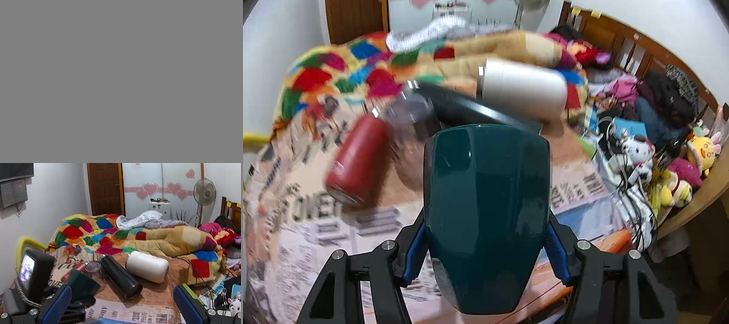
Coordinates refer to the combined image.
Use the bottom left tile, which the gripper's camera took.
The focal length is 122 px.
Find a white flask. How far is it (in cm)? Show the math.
Position in the image: (147, 266)
Opposite edges: (143, 278), (150, 255)
Size in the image = √((150 - 143)² + (278 - 255)²) = 24 px
Real size ≈ 8.1 cm
Depth = focal length × real size / size in the image = 122 × 8.1 / 24 = 41.2 cm
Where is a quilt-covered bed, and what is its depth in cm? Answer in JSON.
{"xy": [145, 238], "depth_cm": 84.6}
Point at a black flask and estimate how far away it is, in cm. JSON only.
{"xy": [121, 277], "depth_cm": 36.3}
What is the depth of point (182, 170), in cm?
158.6
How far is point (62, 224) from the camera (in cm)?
99.2
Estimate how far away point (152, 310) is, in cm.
31.3
